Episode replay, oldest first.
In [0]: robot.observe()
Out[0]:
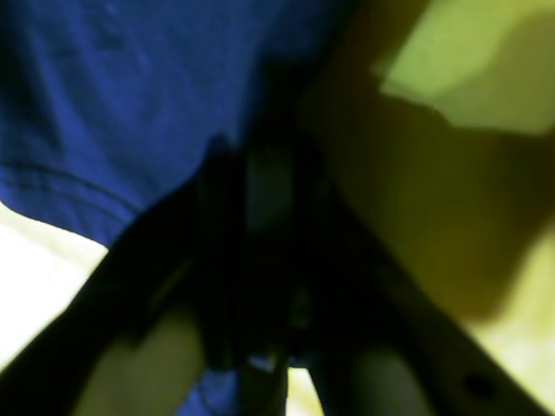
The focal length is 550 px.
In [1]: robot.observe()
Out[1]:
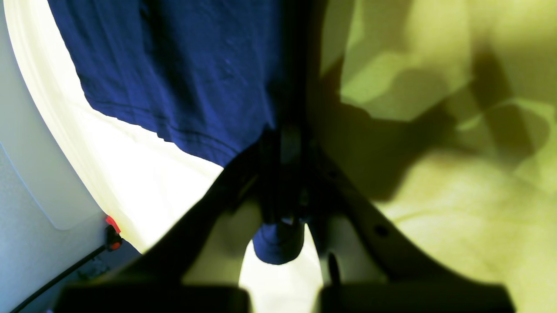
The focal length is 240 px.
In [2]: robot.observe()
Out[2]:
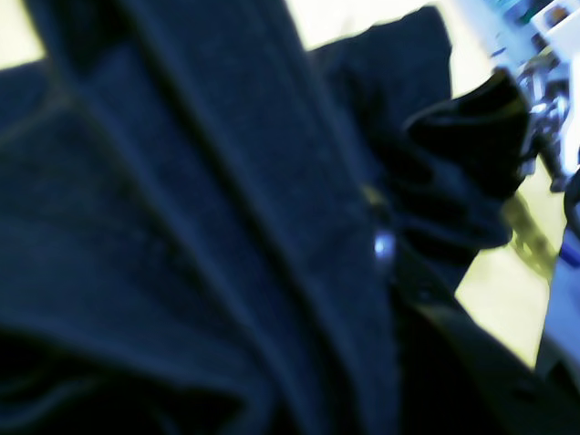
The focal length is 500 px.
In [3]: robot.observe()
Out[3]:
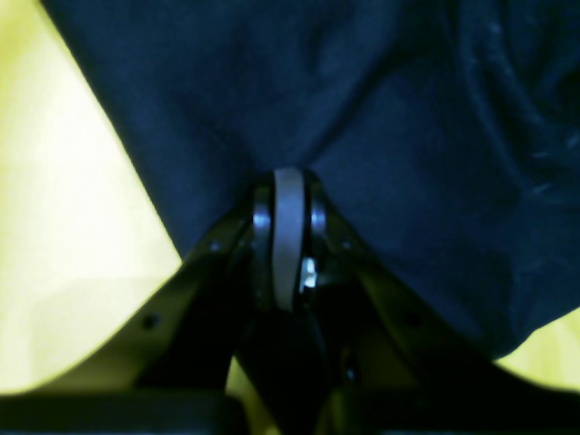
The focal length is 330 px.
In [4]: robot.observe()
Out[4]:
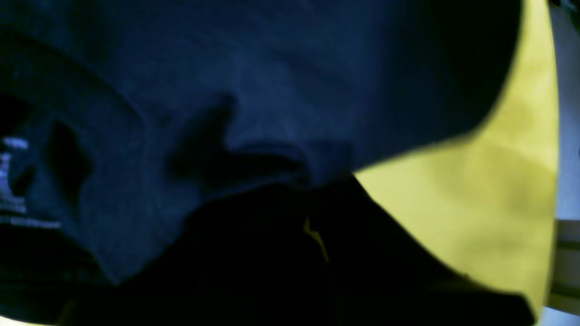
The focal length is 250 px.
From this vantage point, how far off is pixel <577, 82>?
11.7 cm
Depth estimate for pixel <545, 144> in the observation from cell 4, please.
11.4 cm
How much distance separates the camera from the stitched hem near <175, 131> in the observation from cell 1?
17.3 cm
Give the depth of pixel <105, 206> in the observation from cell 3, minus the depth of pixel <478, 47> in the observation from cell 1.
3.3 cm
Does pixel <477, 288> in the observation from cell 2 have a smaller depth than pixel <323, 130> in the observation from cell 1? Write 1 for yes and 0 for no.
0
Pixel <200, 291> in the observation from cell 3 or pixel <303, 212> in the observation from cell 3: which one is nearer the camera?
pixel <200, 291> in the observation from cell 3
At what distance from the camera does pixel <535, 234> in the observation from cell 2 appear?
43.8 cm
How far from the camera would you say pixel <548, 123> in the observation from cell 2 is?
34.0 cm
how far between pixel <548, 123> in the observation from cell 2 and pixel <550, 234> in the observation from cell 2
16.6 cm
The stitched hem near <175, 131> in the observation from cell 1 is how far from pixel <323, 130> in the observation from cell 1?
11.5 cm
